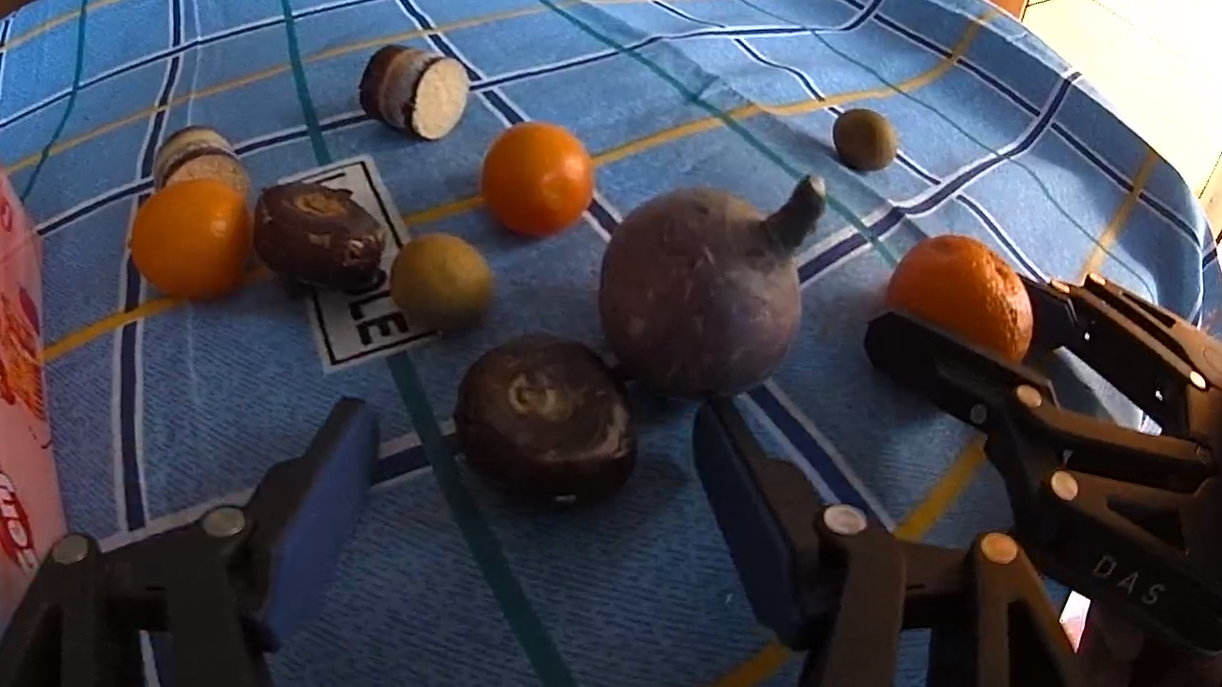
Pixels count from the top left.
If the photo were flipped upside down, which of the small tan fruit at (x=441, y=281) or the dark brown round fruit at (x=546, y=418) would end up nearer the top edge? -> the dark brown round fruit
A gripper sweeps horizontally across the image from the left edge to the right edge. Which does it pass first, the dark brown round fruit at (x=546, y=418) or the stem at (x=794, y=215)? -> the dark brown round fruit
Which side of the photo, top or bottom, should a crop start from so that the stem at (x=794, y=215) disappears before the dark brown round fruit at (x=546, y=418)? -> top
In this photo, which way should my eyes move to go from the small tan fruit at (x=441, y=281) to the stem at (x=794, y=215), left or right? -> right
